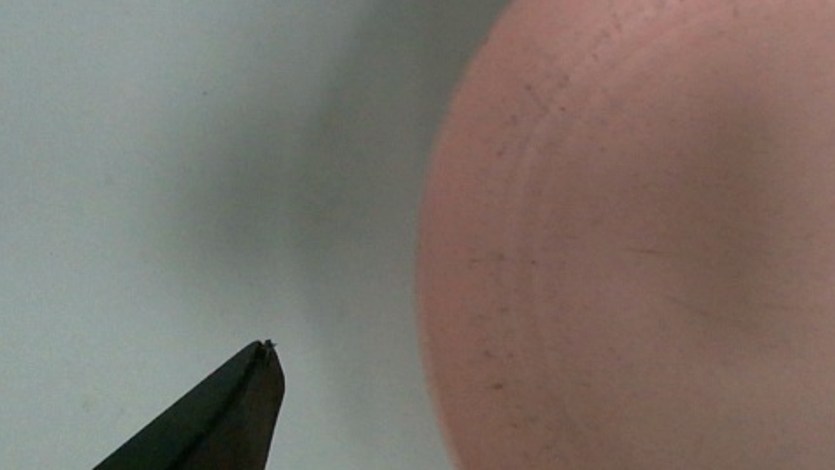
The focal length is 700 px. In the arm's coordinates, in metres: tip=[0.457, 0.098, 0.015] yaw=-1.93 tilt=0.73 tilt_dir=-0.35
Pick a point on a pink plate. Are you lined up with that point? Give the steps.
Pink plate: pixel (744, 145)
Spot straight below the gripper: (515, 346)
Gap right in the image ≈ 0.067 m
Gap up in the image ≈ 0.059 m
Image right, in the arm's axes = (cos(yaw), sin(yaw)) = (cos(-1.93), sin(-1.93)) = (-0.352, -0.936)
Image up, in the arm's axes = (-sin(yaw), cos(yaw)) = (0.936, -0.352)
Move = gap right * image right + gap up * image up = 0.067 * (-0.352, -0.936) + 0.059 * (0.936, -0.352) = (0.032, -0.083) m
Goal = tip + move = (0.457, 0.098) + (0.032, -0.083) = (0.489, 0.015) m
Length of the move = sqrt(0.032^2 + (-0.083)^2) = 0.089 m
Lined up (within 0.02 m)? 0.089 >= 0.02, so no
